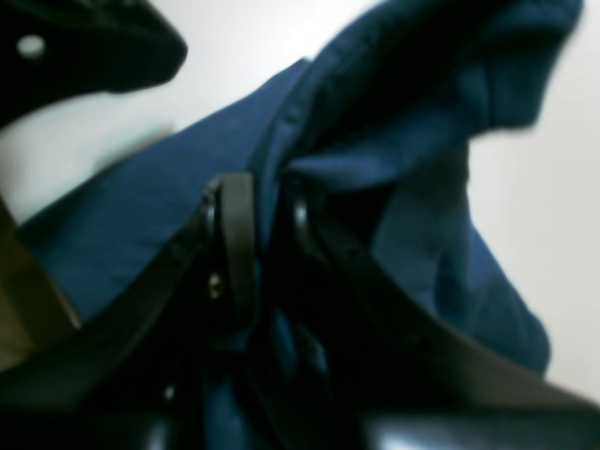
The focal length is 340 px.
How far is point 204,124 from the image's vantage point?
0.600ft

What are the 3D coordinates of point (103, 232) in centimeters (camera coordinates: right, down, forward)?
(-10.4, 0.4, 17.1)

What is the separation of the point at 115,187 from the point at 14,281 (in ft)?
3.167

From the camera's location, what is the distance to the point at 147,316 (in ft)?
0.200

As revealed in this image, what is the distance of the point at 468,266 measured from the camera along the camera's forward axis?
0.600ft

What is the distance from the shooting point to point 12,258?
0.849 m

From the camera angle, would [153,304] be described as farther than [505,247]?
No

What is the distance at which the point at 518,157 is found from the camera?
21.2 cm

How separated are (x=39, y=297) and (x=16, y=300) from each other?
0.202ft

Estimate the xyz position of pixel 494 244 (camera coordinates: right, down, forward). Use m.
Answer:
(0.109, 0.011, 0.205)

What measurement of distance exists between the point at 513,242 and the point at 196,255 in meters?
0.192

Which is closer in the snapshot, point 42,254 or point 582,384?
point 42,254

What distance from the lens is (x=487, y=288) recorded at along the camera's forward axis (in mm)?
188

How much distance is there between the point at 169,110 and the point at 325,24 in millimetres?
104

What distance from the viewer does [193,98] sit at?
187mm

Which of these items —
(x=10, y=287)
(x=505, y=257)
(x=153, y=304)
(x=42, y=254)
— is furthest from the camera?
(x=10, y=287)

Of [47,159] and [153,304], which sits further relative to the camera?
[47,159]

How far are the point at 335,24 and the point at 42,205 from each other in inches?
7.62

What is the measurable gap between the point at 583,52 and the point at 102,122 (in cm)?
28.8

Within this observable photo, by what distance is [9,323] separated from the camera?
833 millimetres

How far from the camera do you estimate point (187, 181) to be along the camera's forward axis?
7.05 inches

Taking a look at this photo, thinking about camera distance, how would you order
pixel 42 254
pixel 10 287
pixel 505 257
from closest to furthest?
pixel 42 254 → pixel 505 257 → pixel 10 287

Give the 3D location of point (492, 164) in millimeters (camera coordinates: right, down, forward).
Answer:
(110, -35, 209)
